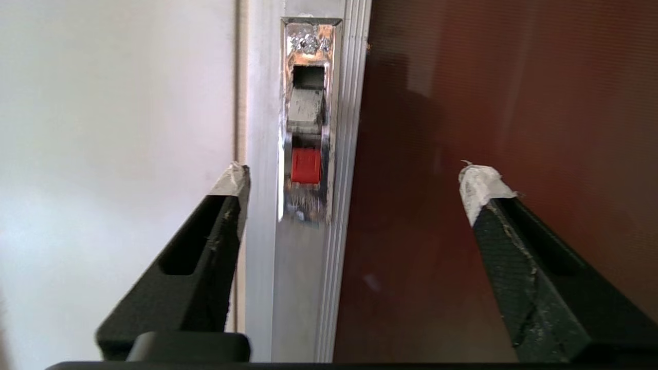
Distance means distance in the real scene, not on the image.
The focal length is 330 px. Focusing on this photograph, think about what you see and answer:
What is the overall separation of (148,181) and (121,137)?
0.068m

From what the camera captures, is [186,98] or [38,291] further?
[38,291]

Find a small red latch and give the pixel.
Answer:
(306, 166)

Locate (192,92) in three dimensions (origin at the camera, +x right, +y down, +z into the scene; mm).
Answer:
(-169, -115, 400)

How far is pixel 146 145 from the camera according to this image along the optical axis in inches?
17.20

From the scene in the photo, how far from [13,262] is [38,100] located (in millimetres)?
300

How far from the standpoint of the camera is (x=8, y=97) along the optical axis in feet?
1.505

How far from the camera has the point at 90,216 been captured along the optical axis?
1.615 ft

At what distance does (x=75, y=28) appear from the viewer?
40.8 centimetres

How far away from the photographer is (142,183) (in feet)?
1.495

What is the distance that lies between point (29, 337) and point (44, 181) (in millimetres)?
331

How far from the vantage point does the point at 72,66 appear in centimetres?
42.4

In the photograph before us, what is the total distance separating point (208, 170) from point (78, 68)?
0.708 feet

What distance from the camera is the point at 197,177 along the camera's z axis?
1.423 ft

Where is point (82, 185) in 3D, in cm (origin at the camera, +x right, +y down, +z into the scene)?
(-36.3, -0.2, 47.8)

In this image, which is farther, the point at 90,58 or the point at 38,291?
the point at 38,291

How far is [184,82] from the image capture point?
15.68 inches
